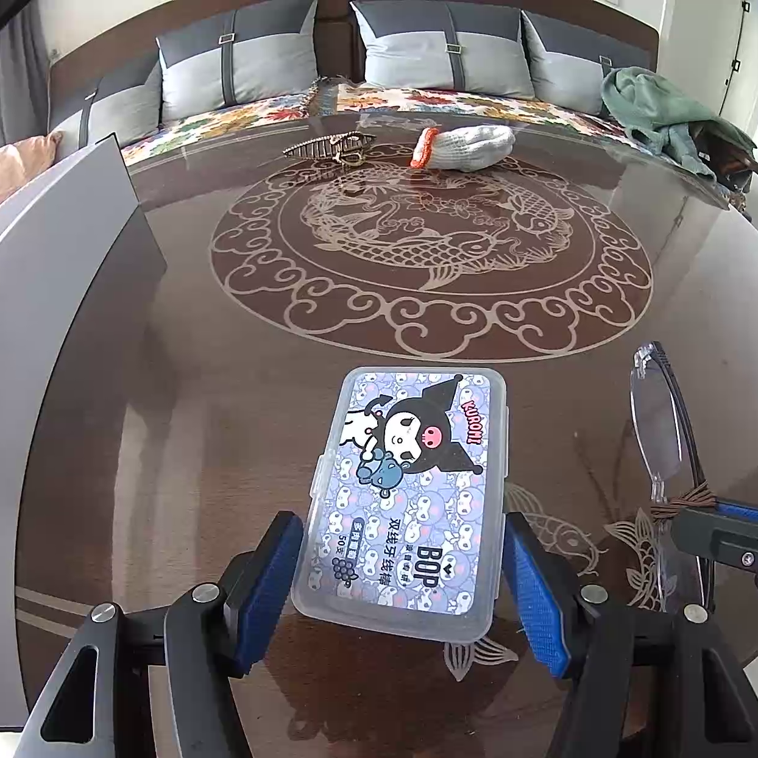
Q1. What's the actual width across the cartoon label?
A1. approximately 4.8 cm

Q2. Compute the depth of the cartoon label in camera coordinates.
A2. approximately 10.5 cm

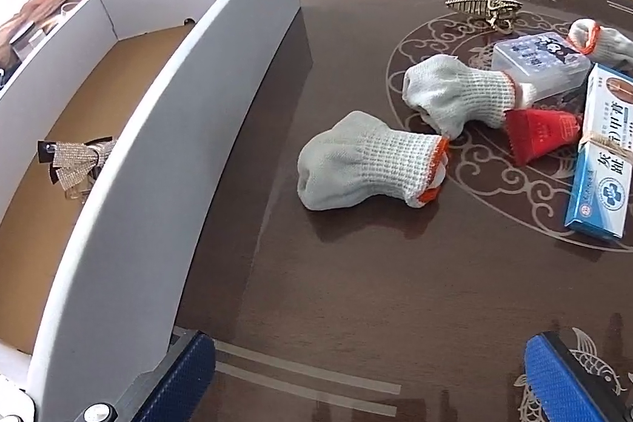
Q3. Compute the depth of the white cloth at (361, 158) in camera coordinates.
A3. approximately 23.7 cm

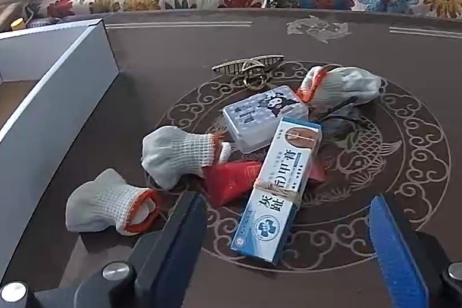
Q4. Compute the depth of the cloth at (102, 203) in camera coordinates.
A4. approximately 32.9 cm

